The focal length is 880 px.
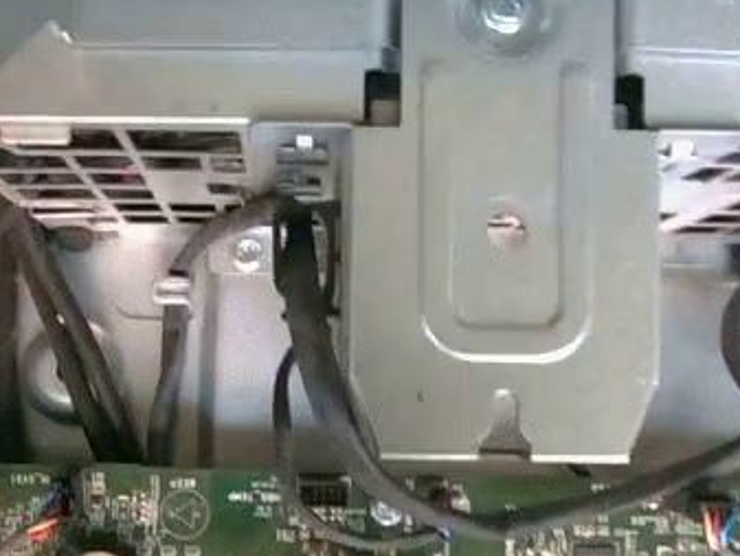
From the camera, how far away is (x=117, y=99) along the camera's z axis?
140mm

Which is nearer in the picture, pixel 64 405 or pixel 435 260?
pixel 435 260

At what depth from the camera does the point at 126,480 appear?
20.9cm

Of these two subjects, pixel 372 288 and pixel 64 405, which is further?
pixel 64 405

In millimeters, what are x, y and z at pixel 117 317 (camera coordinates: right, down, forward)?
(-69, 11, 232)

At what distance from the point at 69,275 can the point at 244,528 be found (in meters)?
0.084

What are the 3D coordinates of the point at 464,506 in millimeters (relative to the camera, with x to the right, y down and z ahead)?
(23, 57, 216)

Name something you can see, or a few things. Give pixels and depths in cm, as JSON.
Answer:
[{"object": "metal drive cage", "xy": [501, 170], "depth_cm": 14.3}]

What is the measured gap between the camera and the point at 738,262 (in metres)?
0.250

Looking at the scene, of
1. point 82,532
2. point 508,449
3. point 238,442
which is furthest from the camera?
point 238,442

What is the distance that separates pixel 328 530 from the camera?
209 millimetres

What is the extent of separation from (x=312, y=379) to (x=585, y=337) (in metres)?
0.044

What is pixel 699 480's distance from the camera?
0.213 meters

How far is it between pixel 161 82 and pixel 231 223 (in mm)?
67

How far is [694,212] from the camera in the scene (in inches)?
8.39

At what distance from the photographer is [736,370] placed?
0.709ft

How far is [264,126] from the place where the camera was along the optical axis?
0.475ft

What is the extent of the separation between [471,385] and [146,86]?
0.070m
